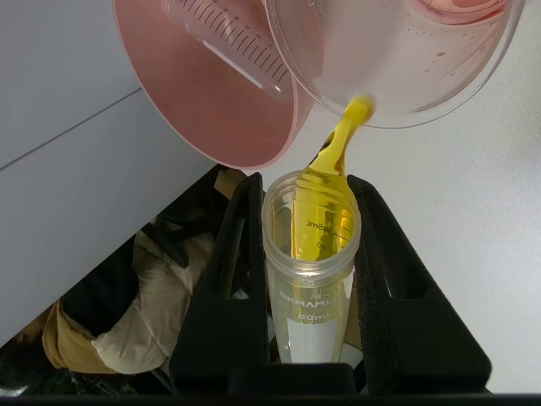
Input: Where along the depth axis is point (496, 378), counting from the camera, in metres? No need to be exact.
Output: I'd say 0.36 metres.
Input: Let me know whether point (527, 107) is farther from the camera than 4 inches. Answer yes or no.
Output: yes
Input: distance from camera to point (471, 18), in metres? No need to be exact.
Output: 0.18 metres or so.
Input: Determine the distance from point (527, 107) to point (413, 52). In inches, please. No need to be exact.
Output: It's about 3 inches.
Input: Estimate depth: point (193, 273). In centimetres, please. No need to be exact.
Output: Roughly 107 centimetres.
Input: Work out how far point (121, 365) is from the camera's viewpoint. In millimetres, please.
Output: 972 millimetres, roughly.
